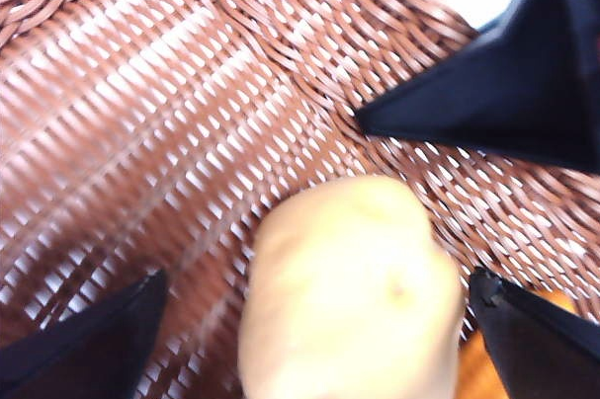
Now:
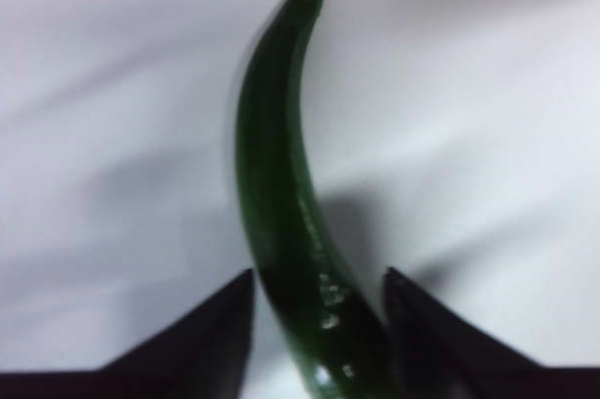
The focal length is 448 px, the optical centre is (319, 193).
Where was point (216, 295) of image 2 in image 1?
on the gripper
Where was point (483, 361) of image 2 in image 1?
on the gripper
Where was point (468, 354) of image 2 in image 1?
on the gripper
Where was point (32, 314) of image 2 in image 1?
out of view
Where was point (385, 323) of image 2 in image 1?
on the gripper
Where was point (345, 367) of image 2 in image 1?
out of view
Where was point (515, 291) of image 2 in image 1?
out of view
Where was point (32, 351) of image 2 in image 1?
out of view
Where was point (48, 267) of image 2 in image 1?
out of view
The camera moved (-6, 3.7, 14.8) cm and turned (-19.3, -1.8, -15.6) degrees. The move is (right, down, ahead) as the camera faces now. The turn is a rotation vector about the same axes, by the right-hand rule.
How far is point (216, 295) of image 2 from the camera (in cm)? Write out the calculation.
Match in image 1: it moves with the camera, so can't triangulate
Depth by eye ≈ 11.0 cm
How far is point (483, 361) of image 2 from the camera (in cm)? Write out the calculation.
Match in image 1: it moves with the camera, so can't triangulate
Depth by eye ≈ 8.0 cm
